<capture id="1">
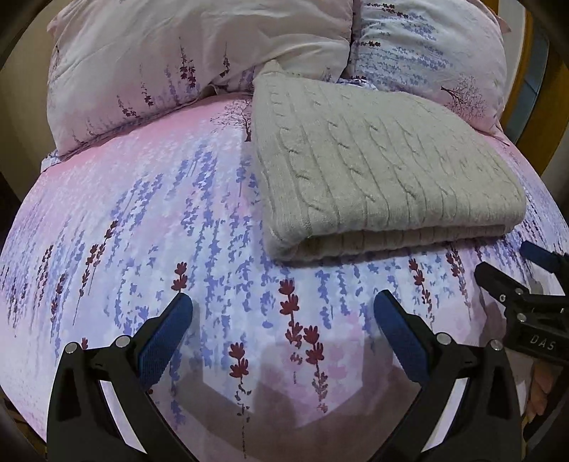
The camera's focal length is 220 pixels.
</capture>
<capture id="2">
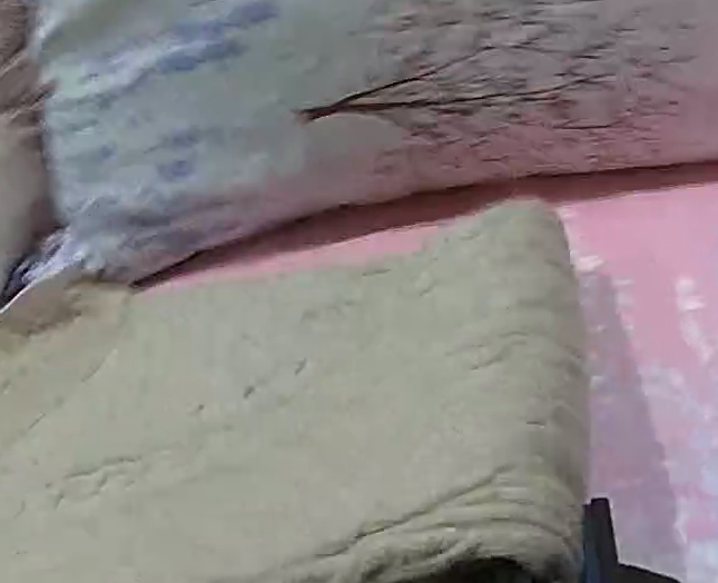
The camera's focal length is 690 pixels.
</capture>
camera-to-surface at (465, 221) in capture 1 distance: 11 centimeters.
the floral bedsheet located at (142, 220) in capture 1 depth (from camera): 14 centimeters.
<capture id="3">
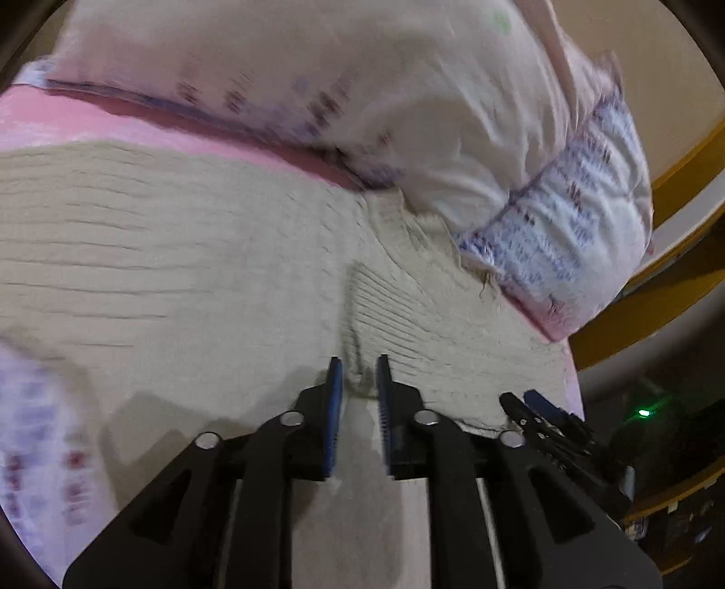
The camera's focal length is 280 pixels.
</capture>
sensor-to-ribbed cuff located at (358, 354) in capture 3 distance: 15 centimeters.
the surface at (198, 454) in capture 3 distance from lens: 6 centimeters.
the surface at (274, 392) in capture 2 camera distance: 21 centimeters.
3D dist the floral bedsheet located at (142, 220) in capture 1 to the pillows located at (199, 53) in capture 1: 21 centimeters.
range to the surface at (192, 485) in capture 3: 5 centimeters.
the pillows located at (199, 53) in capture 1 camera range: 19 centimeters.
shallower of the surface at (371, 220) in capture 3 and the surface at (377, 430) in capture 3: The surface at (377, 430) in capture 3.
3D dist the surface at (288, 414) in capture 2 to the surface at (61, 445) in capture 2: 11 centimeters.
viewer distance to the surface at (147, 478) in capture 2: 21 centimeters.
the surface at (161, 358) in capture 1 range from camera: 7 centimeters.
